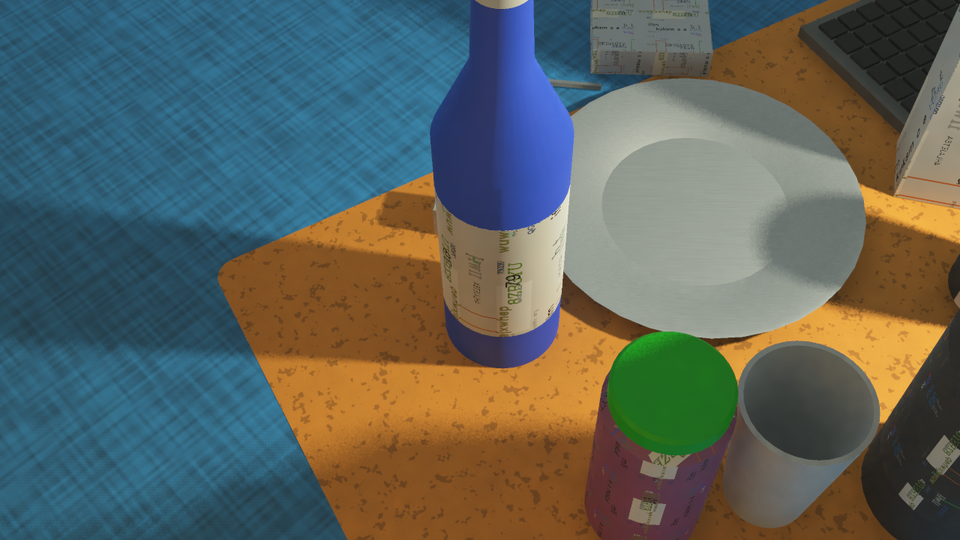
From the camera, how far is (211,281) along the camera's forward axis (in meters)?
0.74

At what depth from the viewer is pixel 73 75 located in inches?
33.64

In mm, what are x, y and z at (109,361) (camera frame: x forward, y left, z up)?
(705, 243, -60)

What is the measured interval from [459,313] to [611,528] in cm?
15.8

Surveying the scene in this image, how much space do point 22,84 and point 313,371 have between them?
365mm

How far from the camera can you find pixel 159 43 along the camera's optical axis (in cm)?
87.3

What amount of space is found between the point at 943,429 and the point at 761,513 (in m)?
0.12

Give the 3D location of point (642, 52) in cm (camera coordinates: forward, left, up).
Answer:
(82.3, -12.4, 16.6)

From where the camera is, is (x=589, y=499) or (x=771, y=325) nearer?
(x=589, y=499)

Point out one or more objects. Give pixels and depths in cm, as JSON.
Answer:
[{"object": "jar", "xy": [659, 437], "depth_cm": 50.1}, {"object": "plate", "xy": [708, 209], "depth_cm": 76.2}]

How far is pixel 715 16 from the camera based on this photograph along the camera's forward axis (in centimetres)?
87.9

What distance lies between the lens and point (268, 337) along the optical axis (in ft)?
2.34

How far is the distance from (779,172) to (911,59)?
15.5 centimetres

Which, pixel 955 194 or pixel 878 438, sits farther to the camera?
pixel 955 194

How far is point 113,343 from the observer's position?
0.71 meters

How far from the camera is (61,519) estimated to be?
0.64 m

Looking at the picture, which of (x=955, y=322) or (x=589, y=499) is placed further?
(x=589, y=499)

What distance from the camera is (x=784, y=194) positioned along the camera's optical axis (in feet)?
2.52
